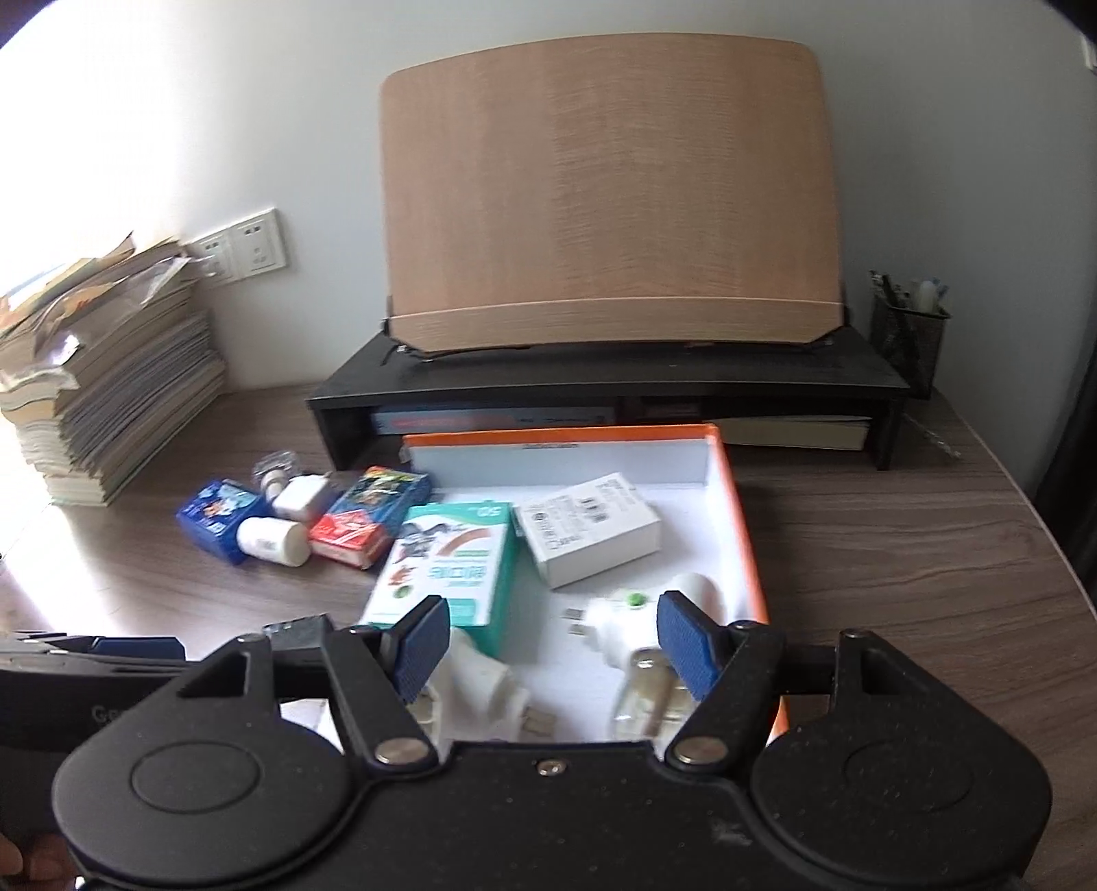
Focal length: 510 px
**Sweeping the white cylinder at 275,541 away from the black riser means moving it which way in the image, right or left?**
left

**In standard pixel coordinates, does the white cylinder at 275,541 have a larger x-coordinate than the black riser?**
no

